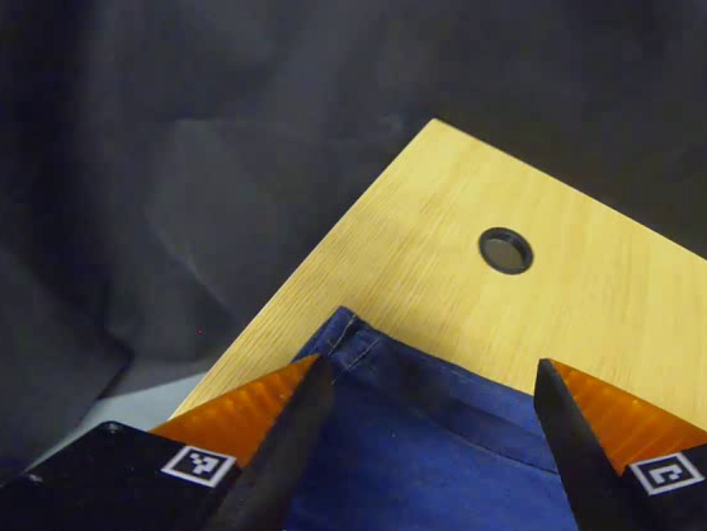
Q: What's the camera's distance to pixel (589,386)? Answer in a sentence.
A: That's 11.8 centimeters.
Q: Any idea how far pixel (281,452) is from pixel (189,427)? Tell me briefly.
A: approx 2.8 centimeters
Q: Does pixel (575,379) lie beyond 20 centimeters of the camera? (Y/N)
A: N
Q: Could you estimate how far pixel (656,428) is from the camera? Tell me briefly.
A: 8.3 centimeters from the camera.
